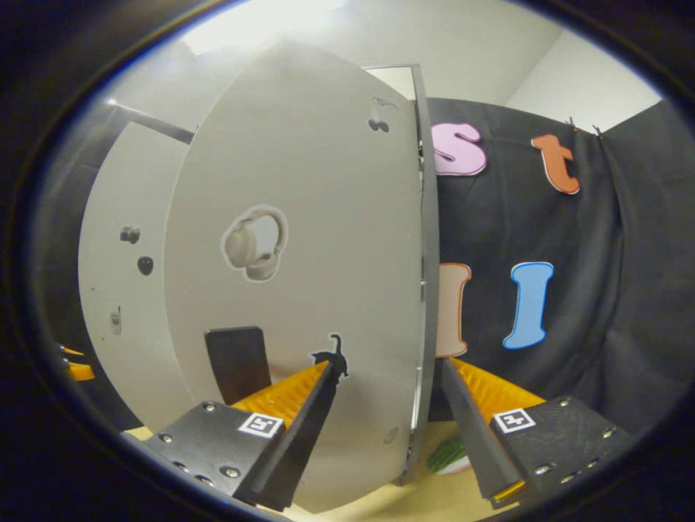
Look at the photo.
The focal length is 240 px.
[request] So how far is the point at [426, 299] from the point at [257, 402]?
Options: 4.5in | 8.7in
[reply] 8.7in
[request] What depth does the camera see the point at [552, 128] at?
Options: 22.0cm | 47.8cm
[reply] 47.8cm
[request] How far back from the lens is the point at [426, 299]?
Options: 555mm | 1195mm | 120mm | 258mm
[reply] 258mm
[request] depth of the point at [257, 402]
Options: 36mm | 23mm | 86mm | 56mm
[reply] 86mm
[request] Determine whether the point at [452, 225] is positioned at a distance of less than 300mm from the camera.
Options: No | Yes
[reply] No
